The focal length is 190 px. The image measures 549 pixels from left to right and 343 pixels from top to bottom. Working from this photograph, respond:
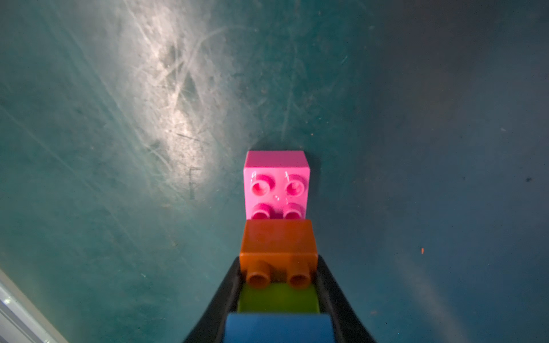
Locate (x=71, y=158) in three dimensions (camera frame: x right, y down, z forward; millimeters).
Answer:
(-111, -5, 105)

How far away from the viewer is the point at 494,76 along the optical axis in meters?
0.095

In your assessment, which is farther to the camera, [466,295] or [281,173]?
[466,295]

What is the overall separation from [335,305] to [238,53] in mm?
100

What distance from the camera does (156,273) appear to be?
145 millimetres

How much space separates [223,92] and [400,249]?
15.6cm

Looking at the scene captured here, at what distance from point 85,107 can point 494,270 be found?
299 millimetres

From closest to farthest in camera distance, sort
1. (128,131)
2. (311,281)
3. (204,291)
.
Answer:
(311,281)
(128,131)
(204,291)

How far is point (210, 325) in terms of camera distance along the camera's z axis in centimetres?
5.6

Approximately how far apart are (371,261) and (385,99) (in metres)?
0.112

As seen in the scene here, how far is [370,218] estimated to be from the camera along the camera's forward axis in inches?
5.07

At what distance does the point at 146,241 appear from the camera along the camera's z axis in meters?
0.132

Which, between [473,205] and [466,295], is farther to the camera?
[466,295]

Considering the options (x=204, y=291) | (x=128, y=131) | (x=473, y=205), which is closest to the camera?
(x=128, y=131)

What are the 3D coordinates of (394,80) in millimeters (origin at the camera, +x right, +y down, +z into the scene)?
(59, -39, 94)

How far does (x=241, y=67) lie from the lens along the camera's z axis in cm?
8.9

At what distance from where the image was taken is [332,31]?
3.31 inches

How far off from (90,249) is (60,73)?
108 mm

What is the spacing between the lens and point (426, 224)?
13.2 cm

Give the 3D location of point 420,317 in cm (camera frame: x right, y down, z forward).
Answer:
(13.9, 13.2, 18.1)

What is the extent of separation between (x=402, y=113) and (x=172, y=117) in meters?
0.119

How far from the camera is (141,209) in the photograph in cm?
12.0

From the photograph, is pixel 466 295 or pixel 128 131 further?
pixel 466 295
